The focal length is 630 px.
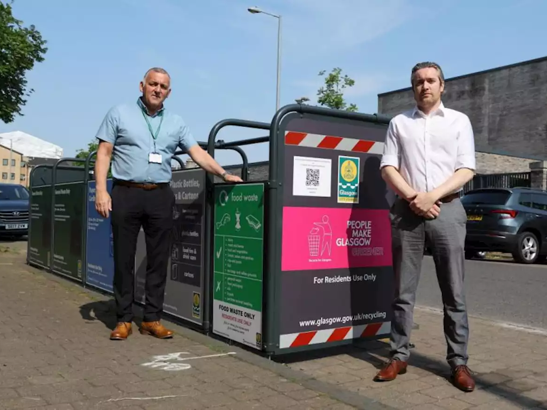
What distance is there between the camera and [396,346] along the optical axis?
4299mm

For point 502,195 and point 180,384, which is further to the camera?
point 502,195

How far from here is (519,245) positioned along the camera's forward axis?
45.3 ft

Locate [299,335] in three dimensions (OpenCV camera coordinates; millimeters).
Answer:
(194, 963, 4616)

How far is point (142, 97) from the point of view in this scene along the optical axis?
5.35 meters

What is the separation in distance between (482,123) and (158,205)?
128 feet

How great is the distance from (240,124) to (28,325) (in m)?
2.64

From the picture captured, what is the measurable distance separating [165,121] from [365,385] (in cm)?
274

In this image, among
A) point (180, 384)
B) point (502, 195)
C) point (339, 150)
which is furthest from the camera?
point (502, 195)

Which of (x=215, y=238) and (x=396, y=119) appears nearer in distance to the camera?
(x=396, y=119)

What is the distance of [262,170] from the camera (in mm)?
5528

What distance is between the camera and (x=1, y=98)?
15.7 meters

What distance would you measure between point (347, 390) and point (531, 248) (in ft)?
38.2

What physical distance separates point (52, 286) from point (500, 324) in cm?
550

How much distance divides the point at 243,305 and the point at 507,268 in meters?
8.94

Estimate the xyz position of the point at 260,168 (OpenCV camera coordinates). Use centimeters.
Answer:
(-11, -32, 555)

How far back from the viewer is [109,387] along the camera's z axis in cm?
383

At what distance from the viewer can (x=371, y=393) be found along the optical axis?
12.8 ft

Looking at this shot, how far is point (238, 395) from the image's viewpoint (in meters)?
3.72

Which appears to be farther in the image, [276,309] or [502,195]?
[502,195]

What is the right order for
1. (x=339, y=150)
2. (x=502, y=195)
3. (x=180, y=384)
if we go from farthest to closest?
(x=502, y=195)
(x=339, y=150)
(x=180, y=384)

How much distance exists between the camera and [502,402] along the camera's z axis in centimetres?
378

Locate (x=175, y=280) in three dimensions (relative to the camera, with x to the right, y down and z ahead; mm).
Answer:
(-901, 693, 5780)
